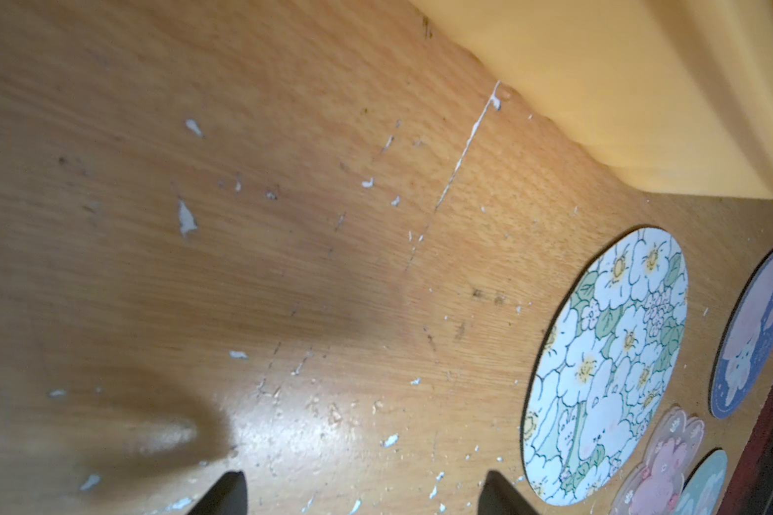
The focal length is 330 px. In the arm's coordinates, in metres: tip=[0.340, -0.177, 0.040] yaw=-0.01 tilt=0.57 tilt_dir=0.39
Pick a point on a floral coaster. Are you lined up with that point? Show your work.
Floral coaster: at (612, 343)
Spot straight below the gripper: (308, 430)
Offset right in the picture ≈ 0.208 m
Offset up in the picture ≈ -0.010 m, after correcting for the viewing angle (in raw pixels, the point is above the landing spot)
Picture right, in the arm's axes = (cos(yaw), sin(yaw)) = (cos(-0.01), sin(-0.01)) = (1.000, -0.010)
Picture up, in the arm's axes = (-sin(yaw), cos(yaw)) = (0.010, 1.000)
Move = offset right × picture right + offset up × picture up = 0.208 × (1.000, -0.010) + (-0.010) × (0.010, 1.000) = (0.208, -0.012) m
Target = tip + move = (0.340, -0.177) + (0.208, -0.012) = (0.548, -0.189) m
Length of the move = √(0.208² + (-0.012)²) = 0.208 m
Lined up (within 0.02 m)? 0.208 ≥ 0.02, so no
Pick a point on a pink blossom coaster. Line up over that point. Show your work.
Pink blossom coaster: at (646, 501)
Spot straight below the gripper: (308, 430)
Offset right in the picture ≈ 0.333 m
Offset up in the picture ≈ -0.186 m
Picture right, in the arm's axes = (cos(yaw), sin(yaw)) = (cos(-0.01), sin(-0.01)) = (1.000, -0.010)
Picture up, in the arm's axes = (-sin(yaw), cos(yaw)) = (0.010, 1.000)
Move = offset right × picture right + offset up × picture up = 0.333 × (1.000, -0.010) + (-0.186) × (0.010, 1.000) = (0.331, -0.189) m
Target = tip + move = (0.340, -0.177) + (0.331, -0.189) = (0.671, -0.366) m
Length of the move = √(0.331² + (-0.189)²) = 0.381 m
Lined up to begin with (within 0.02 m)? 0.381 ≥ 0.02, so no
